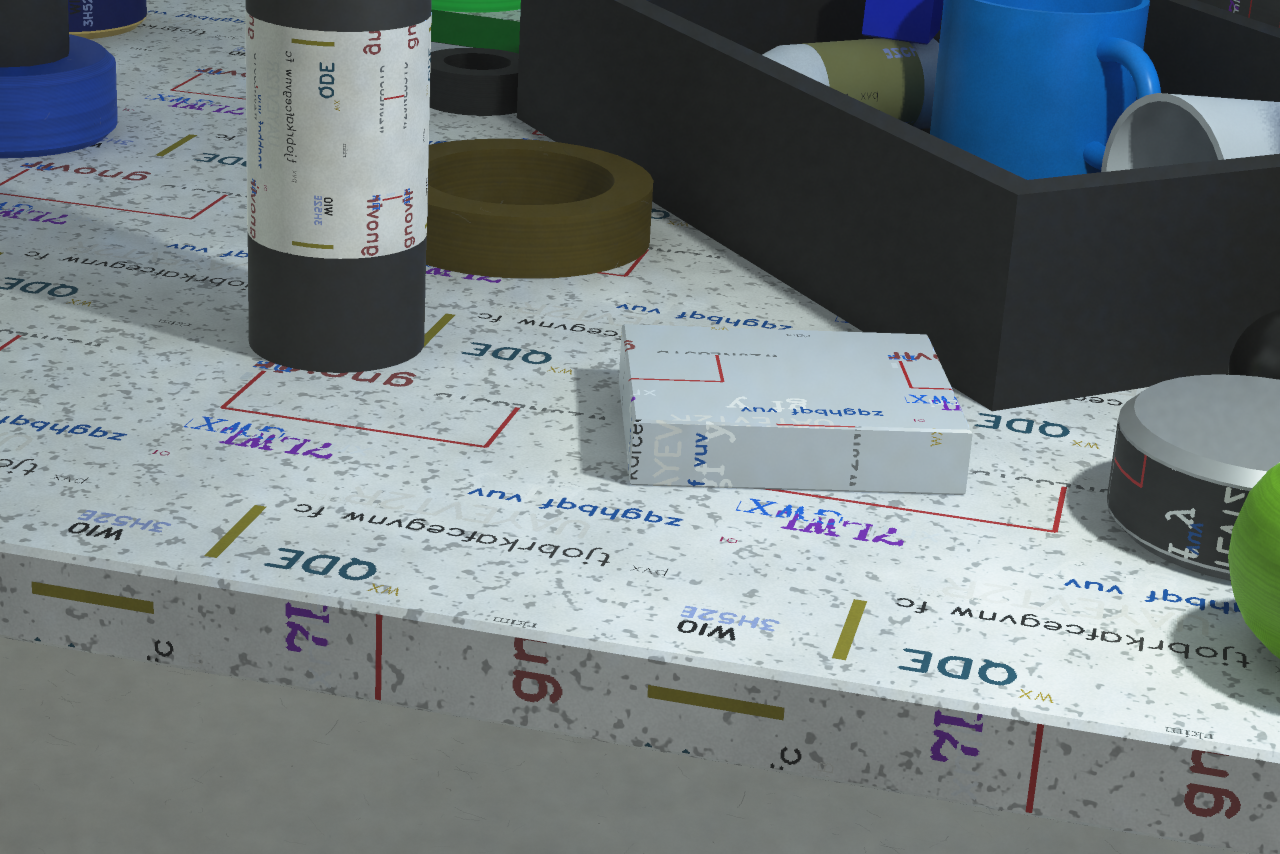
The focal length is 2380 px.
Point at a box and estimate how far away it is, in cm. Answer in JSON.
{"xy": [790, 411], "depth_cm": 72.3}
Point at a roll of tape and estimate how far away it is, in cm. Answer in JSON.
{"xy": [534, 229], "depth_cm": 88.3}
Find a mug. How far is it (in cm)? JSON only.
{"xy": [1039, 80], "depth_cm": 99.6}
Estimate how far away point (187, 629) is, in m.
0.652
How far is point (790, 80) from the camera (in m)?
0.885
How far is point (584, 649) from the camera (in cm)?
62.4
